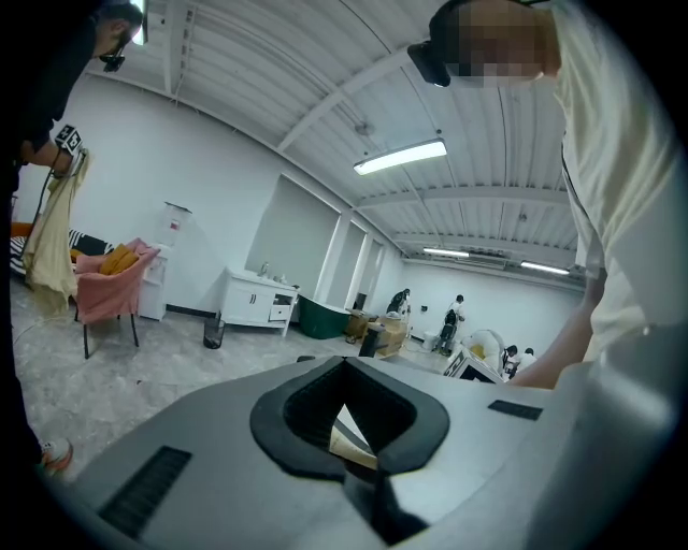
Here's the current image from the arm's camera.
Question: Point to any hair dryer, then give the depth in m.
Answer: I don't see any hair dryer in this image.

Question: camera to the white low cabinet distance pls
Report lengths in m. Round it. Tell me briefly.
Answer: Estimated at 2.1 meters.

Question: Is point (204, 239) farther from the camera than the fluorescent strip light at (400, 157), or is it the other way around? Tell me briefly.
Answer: Point (204, 239).

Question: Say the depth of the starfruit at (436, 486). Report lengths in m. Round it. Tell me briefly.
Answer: I can't tell, because I don't see any starfruit.

